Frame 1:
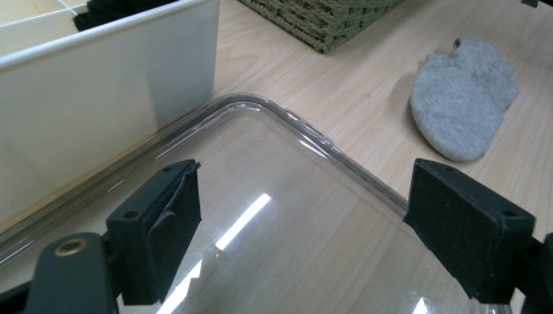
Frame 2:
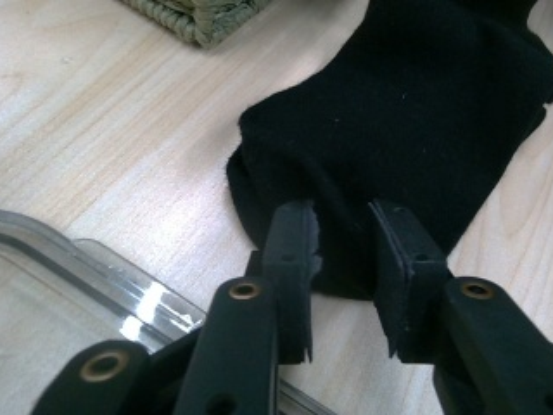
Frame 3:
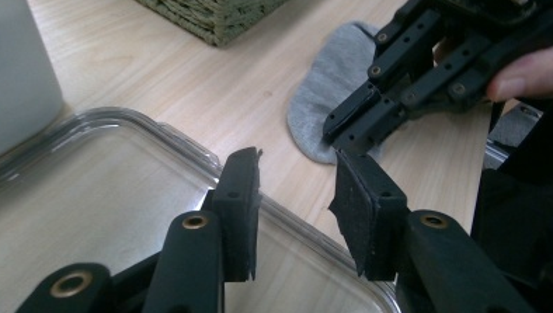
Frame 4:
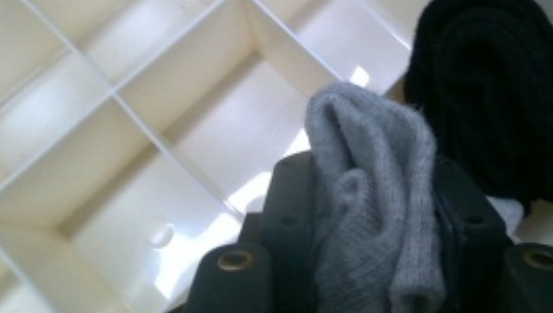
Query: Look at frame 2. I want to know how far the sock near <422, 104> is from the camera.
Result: About 141 mm.
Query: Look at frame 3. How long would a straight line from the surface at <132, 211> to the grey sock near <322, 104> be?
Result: About 133 mm.
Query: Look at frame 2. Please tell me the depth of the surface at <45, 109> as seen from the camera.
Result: 121 mm.
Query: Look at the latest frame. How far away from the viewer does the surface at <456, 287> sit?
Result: 73 mm from the camera.
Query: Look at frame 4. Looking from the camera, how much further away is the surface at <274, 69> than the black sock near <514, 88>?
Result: Depth difference is 96 mm.
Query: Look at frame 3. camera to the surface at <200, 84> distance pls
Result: Looks like 197 mm.
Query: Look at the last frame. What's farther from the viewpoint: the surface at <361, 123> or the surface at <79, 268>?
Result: The surface at <79, 268> lies farther out.
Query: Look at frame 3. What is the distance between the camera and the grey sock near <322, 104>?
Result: Its depth is about 207 mm.
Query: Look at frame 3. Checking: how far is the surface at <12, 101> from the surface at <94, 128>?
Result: approx 38 mm
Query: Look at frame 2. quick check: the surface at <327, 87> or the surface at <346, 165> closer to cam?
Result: The surface at <346, 165>, by the look of it.
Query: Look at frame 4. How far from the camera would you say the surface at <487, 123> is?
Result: Maybe 114 mm.
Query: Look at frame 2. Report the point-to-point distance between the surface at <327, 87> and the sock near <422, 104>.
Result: I get 39 mm.
